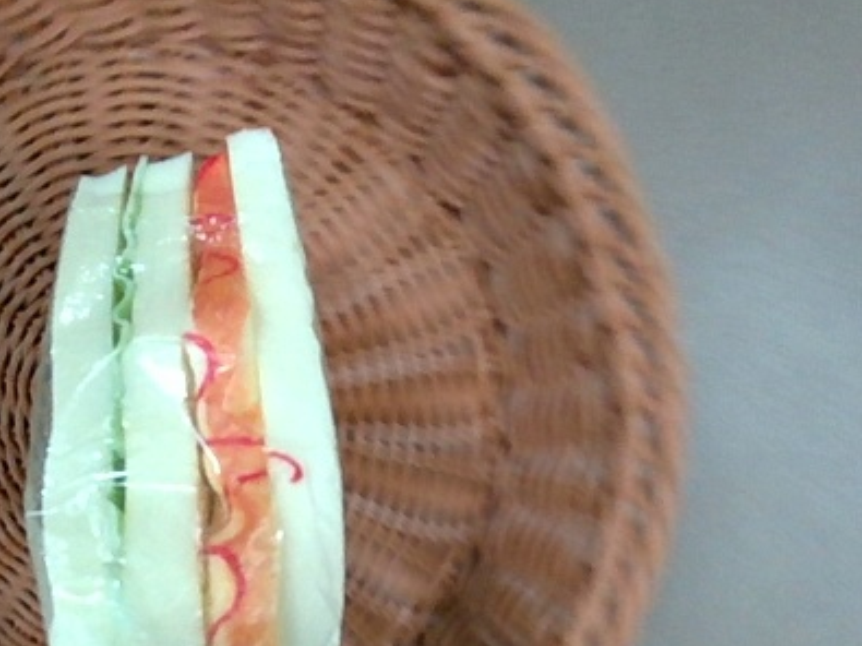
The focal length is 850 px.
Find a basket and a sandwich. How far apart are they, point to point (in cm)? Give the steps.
Basket: at (522, 317), depth ≈ 23.4 cm
Sandwich: at (188, 492), depth ≈ 12.7 cm
Gap across the image ≈ 8.7 cm
Depth gap = 23.4 − 12.7 = 10.7 cm
Total distance = √(gap across the image² + depth gap²) = √(8.7² + 10.7²) = 13.8 cm
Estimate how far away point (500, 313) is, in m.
0.242
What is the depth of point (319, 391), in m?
0.136
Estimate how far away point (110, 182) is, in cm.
15.4
